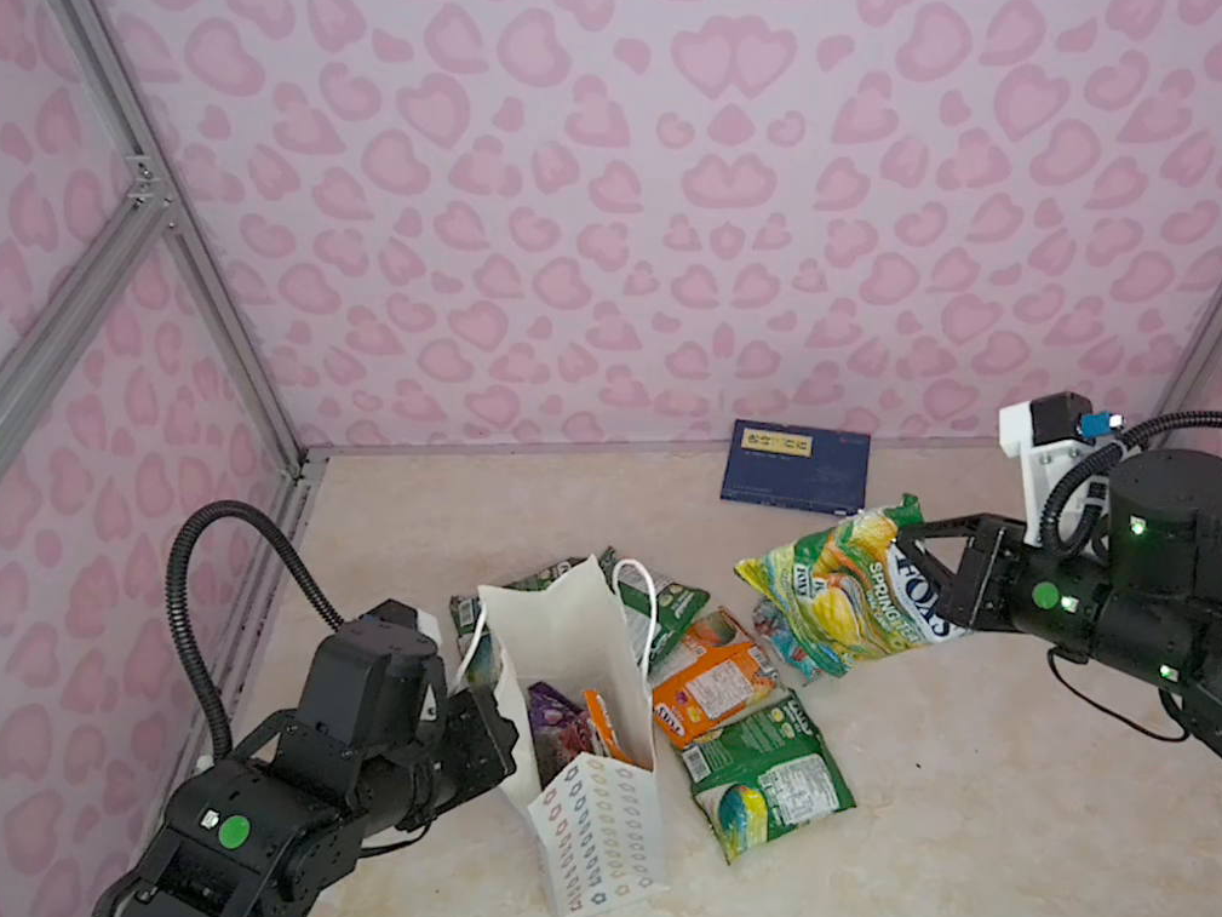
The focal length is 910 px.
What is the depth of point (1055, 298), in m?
1.101
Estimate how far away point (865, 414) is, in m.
1.236
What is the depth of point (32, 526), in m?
0.790
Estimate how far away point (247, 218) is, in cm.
99.5
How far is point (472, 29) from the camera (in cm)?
86.6
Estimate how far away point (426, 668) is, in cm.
52.0
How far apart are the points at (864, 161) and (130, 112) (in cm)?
73.3
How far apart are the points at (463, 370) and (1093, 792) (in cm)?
87.6
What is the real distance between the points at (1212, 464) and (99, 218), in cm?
96.6
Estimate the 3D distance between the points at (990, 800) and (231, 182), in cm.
102.0
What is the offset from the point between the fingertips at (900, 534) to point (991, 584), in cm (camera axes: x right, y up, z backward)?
2.7, -2.8, 10.2
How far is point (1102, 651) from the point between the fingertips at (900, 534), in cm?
16.4
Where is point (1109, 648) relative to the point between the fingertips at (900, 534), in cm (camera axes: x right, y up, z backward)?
8.0, -6.0, 13.4
